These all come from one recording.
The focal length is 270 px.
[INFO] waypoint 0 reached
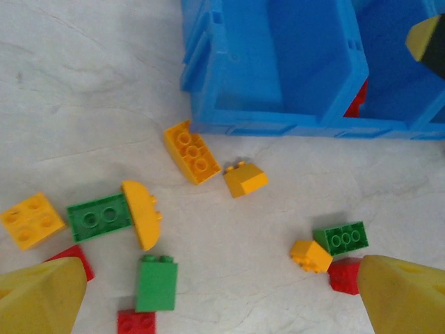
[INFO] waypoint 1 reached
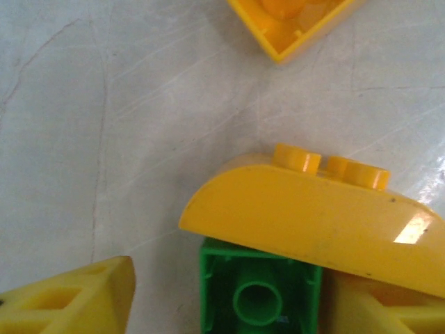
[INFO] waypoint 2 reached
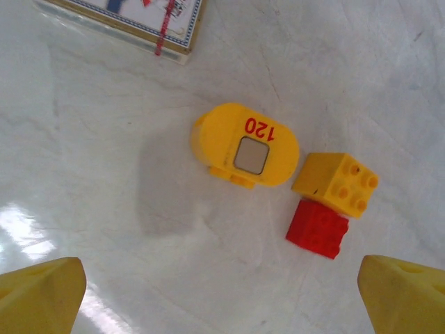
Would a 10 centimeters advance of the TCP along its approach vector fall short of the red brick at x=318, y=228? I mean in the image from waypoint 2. no
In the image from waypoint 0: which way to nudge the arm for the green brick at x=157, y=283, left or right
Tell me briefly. Compared with the jaws, the green brick at x=157, y=283 is off to the left.
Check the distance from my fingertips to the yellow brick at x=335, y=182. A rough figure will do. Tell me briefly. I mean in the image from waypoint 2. The yellow brick at x=335, y=182 is located 11 centimeters from the end effector's fingertips.
